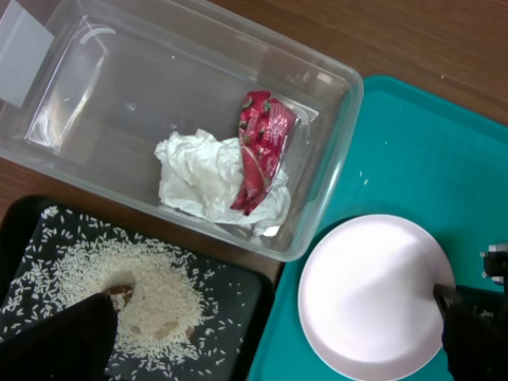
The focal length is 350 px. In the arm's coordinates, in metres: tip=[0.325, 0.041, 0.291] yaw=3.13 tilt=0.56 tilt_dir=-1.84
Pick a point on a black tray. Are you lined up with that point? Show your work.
Black tray: at (239, 285)
Spot straight below the gripper: (240, 247)
Error right in the image ≈ 0.003 m
Error up in the image ≈ -0.046 m
Image right, in the arm's axes = (cos(yaw), sin(yaw)) = (cos(3.13), sin(3.13)) = (-1.000, 0.012)
Image up, in the arm's axes = (-sin(yaw), cos(yaw)) = (-0.012, -1.000)
Move = error right × image right + error up × image up = 0.003 × (-1.000, 0.012) + (-0.046) × (-0.012, -1.000) = (-0.002, 0.046) m
Goal = tip + move = (0.325, 0.041) + (-0.002, 0.046) = (0.323, 0.087) m
Length of the move = √((-0.002)² + 0.046²) = 0.046 m
Lined up (within 0.02 m)? 0.046 ≥ 0.02, so no
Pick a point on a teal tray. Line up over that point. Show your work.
Teal tray: at (460, 175)
Spot straight below the gripper: (240, 247)
Error right in the image ≈ 0.274 m
Error up in the image ≈ 0.086 m
Image right, in the arm's axes = (cos(yaw), sin(yaw)) = (cos(3.13), sin(3.13)) = (-1.000, 0.012)
Image up, in the arm's axes = (-sin(yaw), cos(yaw)) = (-0.012, -1.000)
Move = error right × image right + error up × image up = 0.274 × (-1.000, 0.012) + 0.086 × (-0.012, -1.000) = (-0.275, -0.083) m
Goal = tip + move = (0.325, 0.041) + (-0.275, -0.083) = (0.050, -0.042) m
Length of the move = √((-0.275)² + (-0.083)²) = 0.287 m
Lined up already (within 0.02 m)? 0.287 ≥ 0.02, so no
